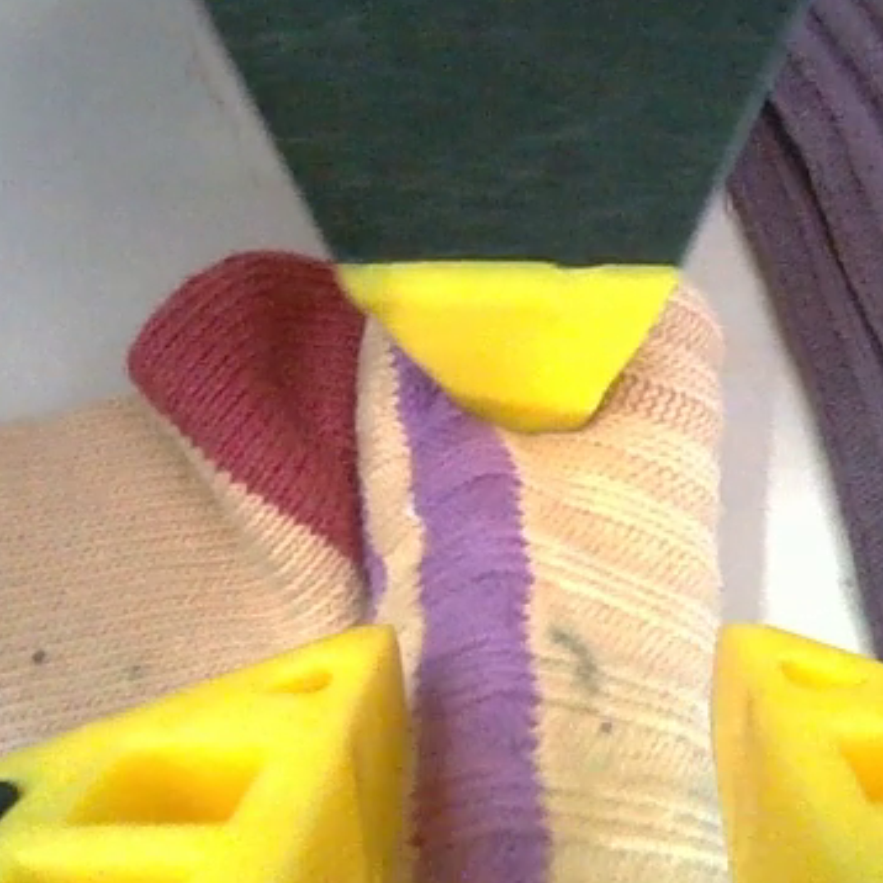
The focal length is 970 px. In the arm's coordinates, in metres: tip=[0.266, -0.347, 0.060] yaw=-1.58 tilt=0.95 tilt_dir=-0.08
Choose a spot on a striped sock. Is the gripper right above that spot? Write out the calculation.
Striped sock: pixel (566, 516)
Where the gripper would land: (552, 685)
Error right in the picture ≈ 0.003 m
Error up in the picture ≈ 0.019 m
Picture right, in the arm's axes = (cos(yaw), sin(yaw)) = (cos(-1.58), sin(-1.58)) = (-0.009, -1.000)
Picture up, in the arm's axes = (-sin(yaw), cos(yaw)) = (1.000, -0.009)
Move = error right × picture right + error up × picture up = 0.003 × (-0.009, -1.000) + 0.019 × (1.000, -0.009) = (0.019, -0.003) m
New position = tip + move = (0.266, -0.347) + (0.019, -0.003) = (0.285, -0.350) m
Distance to move = √(0.019² + (-0.003)²) = 0.019 m
Lined up (within 0.02 m)? 0.019 < 0.02, so yes
